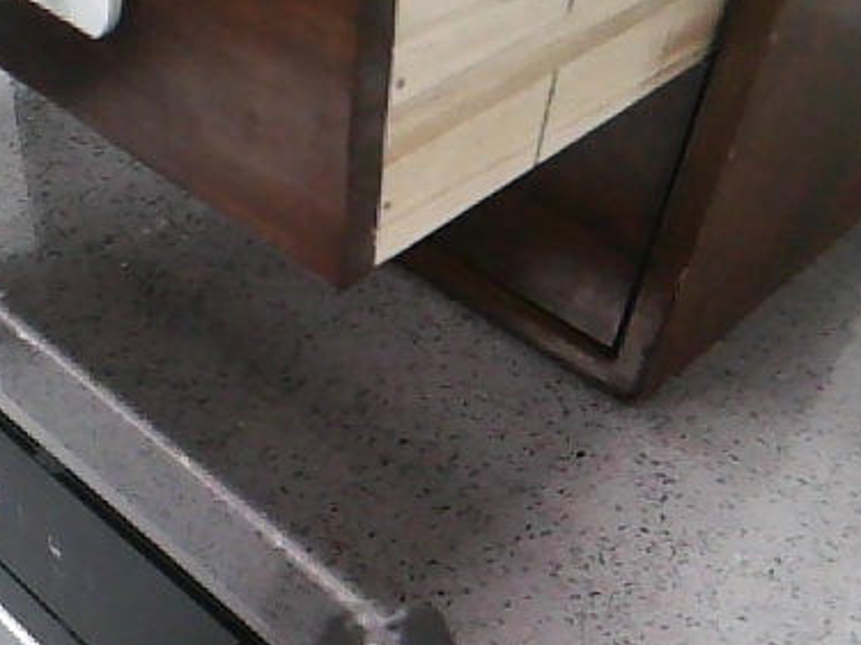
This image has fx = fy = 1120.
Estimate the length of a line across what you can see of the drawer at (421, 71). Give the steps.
Real size ≈ 15.7 cm
Endpoints: (12, 71), (678, 71)
Size in the image = 678 − 12 = 666 px
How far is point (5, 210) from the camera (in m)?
0.406
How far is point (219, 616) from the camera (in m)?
0.392
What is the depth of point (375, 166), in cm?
20.0
